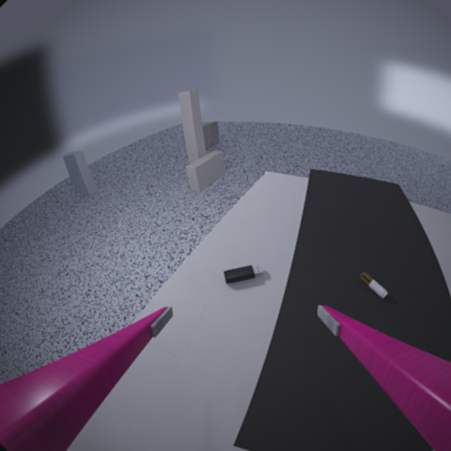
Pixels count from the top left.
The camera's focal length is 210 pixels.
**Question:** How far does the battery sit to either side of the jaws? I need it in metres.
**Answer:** right 0.160 metres

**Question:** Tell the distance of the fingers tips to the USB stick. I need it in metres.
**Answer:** around 0.130 metres

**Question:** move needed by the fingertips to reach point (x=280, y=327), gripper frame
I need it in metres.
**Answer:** right 0.037 metres, then down 0.052 metres, then forward 0.080 metres

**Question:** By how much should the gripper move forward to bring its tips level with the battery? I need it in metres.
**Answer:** around 0.095 metres

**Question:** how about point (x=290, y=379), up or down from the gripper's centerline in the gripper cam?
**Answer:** down

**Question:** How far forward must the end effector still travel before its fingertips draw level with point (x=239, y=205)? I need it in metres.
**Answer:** around 0.272 metres

